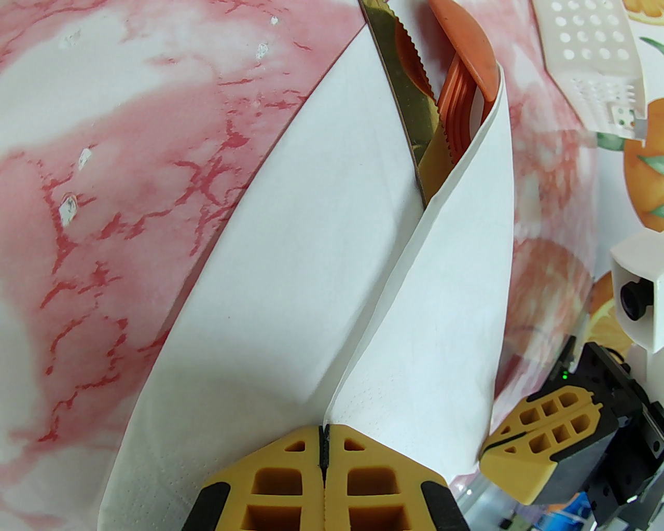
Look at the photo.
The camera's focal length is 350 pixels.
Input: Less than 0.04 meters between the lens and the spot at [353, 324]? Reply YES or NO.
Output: NO
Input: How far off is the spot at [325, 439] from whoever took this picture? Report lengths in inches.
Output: approximately 3.2 inches
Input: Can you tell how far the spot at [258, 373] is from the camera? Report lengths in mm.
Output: approximately 78 millimeters
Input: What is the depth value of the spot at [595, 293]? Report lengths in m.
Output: approximately 0.511 meters
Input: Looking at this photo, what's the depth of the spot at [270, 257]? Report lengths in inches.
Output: approximately 2.9 inches
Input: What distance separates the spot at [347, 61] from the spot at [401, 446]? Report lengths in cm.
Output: approximately 12.3 centimeters
